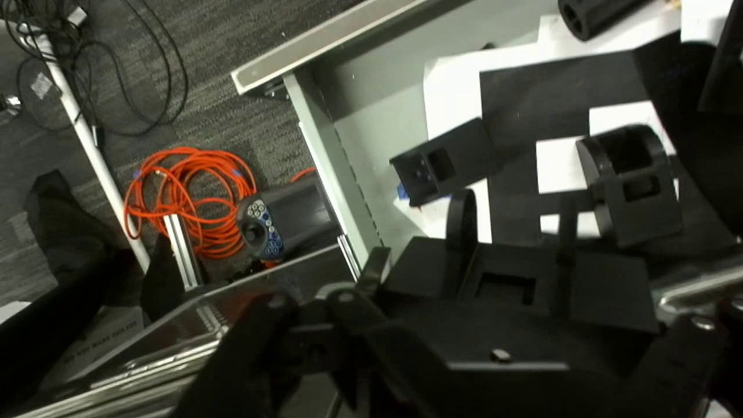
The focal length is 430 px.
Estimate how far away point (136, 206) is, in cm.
126.0
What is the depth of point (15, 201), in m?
1.37
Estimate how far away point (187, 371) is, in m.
0.49
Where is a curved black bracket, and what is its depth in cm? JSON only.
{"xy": [615, 189], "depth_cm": 30.7}
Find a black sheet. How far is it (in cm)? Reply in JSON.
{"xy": [534, 96], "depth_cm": 34.5}
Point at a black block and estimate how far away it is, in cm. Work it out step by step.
Pixel: (461, 156)
Endpoints: (402, 185), (490, 143)
Size in pixels = √((490 − 402)² + (185 − 143)²) = 98 px
Real size ≈ 7.8 cm
Distance from the camera = focal length × real size ÷ size in pixels = 430 × 7.8 ÷ 98 = 34.2 cm
